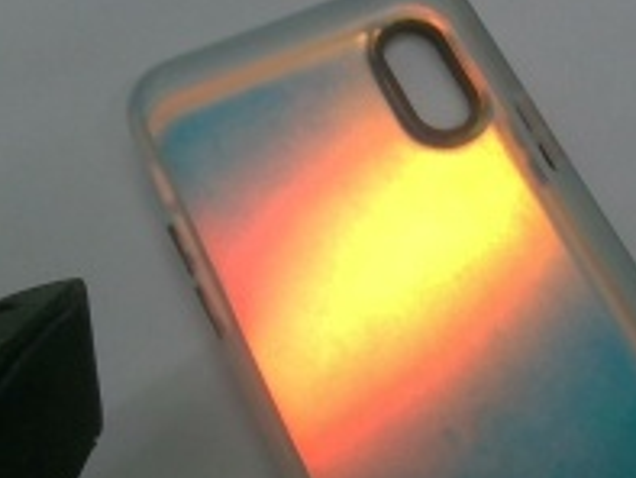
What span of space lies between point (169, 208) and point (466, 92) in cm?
6.7

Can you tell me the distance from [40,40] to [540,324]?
119 millimetres

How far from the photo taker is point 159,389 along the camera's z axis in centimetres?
12.7

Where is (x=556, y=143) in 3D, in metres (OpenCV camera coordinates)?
(0.050, -0.020, 0.146)

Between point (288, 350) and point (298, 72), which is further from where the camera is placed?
point (298, 72)

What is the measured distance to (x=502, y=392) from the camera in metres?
0.13

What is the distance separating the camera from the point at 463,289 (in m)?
0.13

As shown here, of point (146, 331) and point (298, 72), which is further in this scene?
point (298, 72)

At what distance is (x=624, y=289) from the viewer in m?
0.14

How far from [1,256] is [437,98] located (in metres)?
0.09

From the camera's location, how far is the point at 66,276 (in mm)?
134

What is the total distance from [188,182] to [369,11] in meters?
0.06

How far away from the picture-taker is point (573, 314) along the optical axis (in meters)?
0.13

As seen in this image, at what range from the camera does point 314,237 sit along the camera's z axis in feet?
0.45

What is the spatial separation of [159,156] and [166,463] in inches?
2.36

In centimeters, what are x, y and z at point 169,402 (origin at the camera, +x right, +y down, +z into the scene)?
(-2.7, 2.9, 12.6)

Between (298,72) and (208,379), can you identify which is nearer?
(208,379)

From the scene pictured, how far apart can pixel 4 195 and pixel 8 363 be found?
0.245ft

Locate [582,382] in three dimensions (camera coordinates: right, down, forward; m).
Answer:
(0.050, 0.027, 0.128)

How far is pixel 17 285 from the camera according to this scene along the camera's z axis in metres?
0.13

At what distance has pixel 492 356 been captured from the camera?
13.0cm
